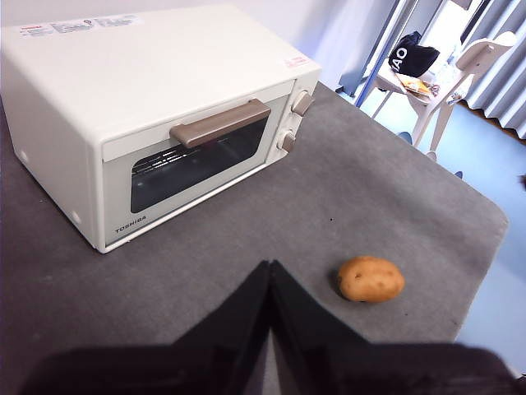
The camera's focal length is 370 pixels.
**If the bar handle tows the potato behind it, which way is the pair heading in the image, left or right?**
Left.

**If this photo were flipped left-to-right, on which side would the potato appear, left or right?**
Left.

